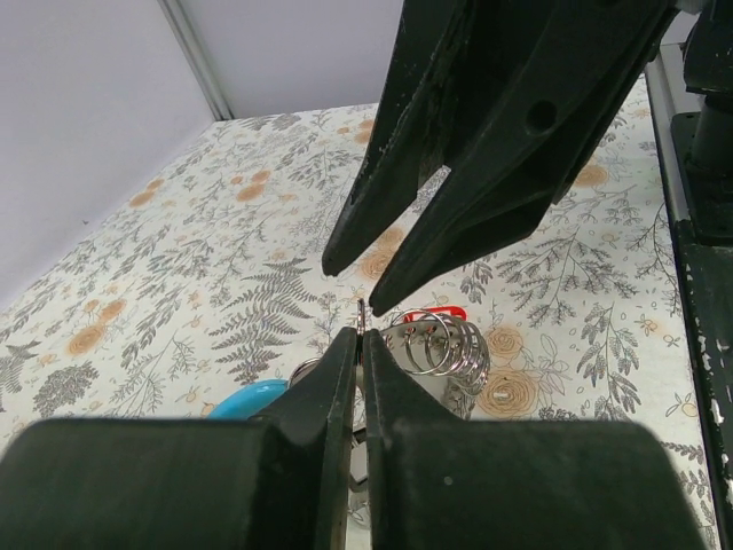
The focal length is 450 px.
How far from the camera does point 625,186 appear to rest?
0.410m

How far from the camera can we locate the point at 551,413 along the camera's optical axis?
0.900ft

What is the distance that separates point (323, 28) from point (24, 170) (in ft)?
1.576

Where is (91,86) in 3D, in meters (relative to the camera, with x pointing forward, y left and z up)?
(0.653, 0.413, 0.288)

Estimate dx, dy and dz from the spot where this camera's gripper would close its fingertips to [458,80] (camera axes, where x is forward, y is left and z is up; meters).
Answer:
(0.004, -0.035, 0.088)

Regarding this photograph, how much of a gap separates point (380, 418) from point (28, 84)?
728 millimetres

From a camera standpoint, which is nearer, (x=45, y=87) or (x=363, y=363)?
(x=363, y=363)

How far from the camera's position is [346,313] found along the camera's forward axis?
383 mm

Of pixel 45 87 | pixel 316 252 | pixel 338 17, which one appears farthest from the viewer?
pixel 338 17

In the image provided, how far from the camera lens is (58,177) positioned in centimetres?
61.8

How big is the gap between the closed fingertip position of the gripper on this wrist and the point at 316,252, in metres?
0.316

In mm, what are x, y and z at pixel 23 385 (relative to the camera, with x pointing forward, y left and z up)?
(423, 332, -101)

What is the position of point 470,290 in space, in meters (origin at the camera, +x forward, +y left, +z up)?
(0.365, -0.083, -0.008)

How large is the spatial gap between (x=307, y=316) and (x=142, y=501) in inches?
14.35

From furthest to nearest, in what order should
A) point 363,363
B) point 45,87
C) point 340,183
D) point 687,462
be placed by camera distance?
point 45,87 → point 340,183 → point 687,462 → point 363,363

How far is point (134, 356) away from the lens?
0.412m

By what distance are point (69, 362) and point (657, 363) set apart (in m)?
0.501

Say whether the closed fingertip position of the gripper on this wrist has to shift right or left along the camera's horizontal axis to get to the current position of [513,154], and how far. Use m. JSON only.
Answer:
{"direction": "right", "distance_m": 0.045}

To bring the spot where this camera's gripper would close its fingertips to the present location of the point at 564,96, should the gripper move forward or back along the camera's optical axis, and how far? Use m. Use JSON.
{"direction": "back", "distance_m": 0.034}

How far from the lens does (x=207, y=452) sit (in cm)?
3.3

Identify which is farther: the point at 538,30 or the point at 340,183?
the point at 340,183

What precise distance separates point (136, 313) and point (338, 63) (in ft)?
1.724

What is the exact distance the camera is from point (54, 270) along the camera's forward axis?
1.895 ft

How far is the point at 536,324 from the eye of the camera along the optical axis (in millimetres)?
325

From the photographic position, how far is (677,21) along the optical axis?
57.2 cm

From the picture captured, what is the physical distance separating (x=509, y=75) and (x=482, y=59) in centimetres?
1.2

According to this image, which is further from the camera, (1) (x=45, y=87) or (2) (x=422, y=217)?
(1) (x=45, y=87)
